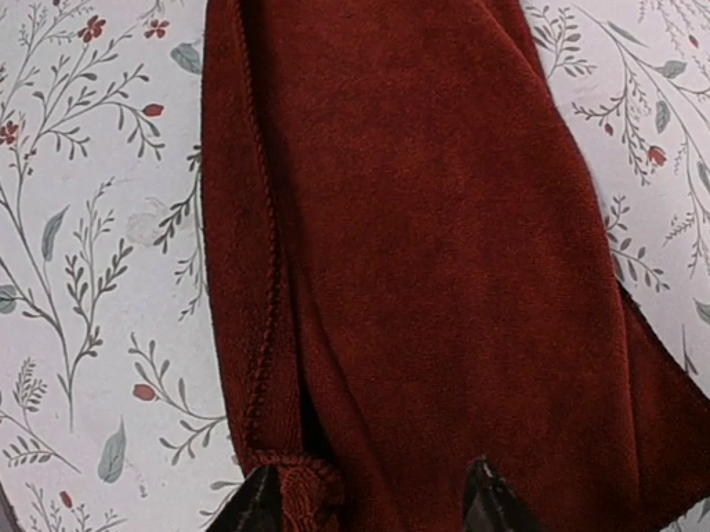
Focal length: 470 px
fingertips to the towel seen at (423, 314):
10 cm.
